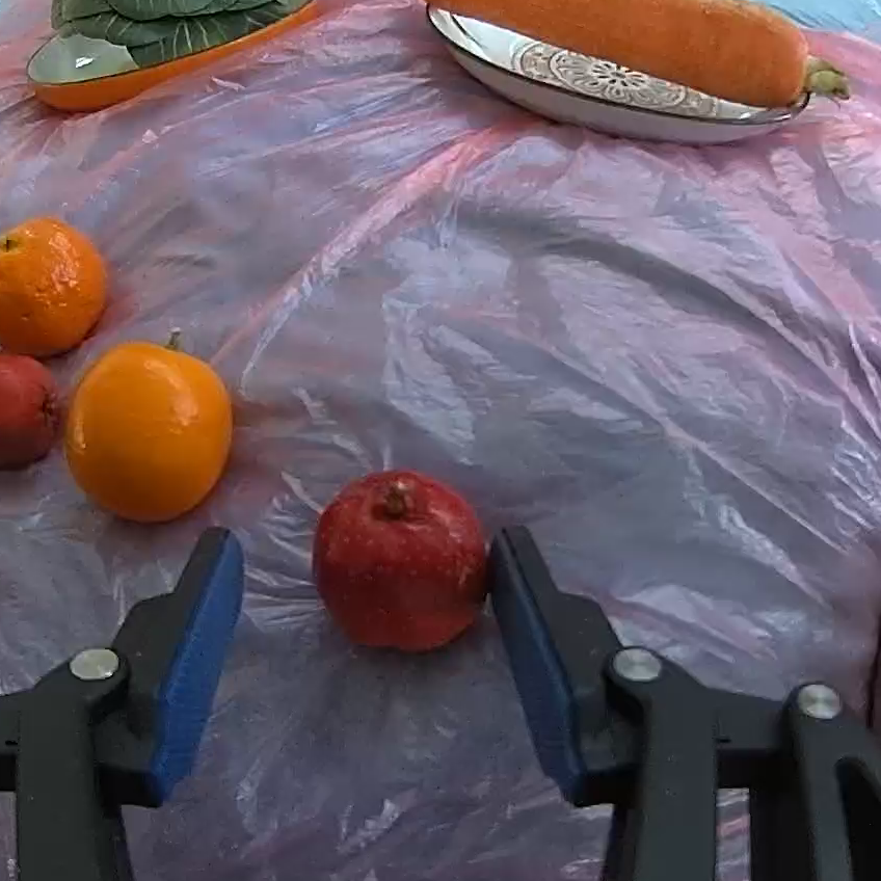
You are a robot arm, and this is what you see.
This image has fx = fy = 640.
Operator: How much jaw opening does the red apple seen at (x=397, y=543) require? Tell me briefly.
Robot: 3.1 centimetres, roughly.
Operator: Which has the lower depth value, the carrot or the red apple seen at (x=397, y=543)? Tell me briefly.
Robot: Looks like the red apple.
